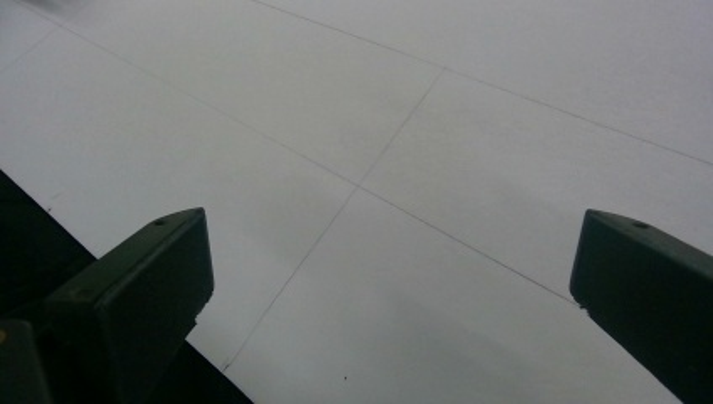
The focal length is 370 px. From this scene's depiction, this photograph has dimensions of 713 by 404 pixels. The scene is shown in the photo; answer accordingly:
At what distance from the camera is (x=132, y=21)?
0.954 ft

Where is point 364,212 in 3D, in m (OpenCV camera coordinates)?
(0.004, 0.006, 0.187)

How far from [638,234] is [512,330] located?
91mm

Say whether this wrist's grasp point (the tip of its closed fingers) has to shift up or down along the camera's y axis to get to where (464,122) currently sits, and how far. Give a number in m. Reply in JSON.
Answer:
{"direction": "up", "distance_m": 0.050}

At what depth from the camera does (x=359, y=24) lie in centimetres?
24.8

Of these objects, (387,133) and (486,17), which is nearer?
(387,133)

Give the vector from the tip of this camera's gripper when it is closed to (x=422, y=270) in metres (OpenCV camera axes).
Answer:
(0.022, 0.025, 0.057)

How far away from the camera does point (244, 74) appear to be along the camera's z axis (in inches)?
9.61

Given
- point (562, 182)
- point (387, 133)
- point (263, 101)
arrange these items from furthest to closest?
point (263, 101) > point (387, 133) > point (562, 182)

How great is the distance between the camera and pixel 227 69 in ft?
0.816

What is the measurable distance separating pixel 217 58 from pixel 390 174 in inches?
6.16

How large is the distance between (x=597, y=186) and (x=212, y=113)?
22.1 centimetres

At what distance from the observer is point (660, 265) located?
0.222 feet

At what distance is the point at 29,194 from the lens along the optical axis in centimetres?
22.8

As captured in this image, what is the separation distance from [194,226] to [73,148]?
8.66 inches

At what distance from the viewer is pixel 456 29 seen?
0.232 m

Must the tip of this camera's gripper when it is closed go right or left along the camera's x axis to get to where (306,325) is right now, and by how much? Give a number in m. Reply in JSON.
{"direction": "left", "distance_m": 0.031}

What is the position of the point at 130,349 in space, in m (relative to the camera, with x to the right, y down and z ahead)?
(-0.038, 0.025, 0.061)

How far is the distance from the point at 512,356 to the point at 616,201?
0.088 metres

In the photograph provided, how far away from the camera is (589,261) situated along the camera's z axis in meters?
0.085

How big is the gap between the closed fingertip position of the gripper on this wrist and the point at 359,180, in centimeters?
8.5

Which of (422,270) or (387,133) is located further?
(387,133)

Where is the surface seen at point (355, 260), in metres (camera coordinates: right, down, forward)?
(0.000, 0.028, 0.177)

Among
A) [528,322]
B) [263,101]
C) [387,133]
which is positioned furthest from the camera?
[263,101]

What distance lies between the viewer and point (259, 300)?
6.93 inches

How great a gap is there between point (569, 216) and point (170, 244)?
0.549ft
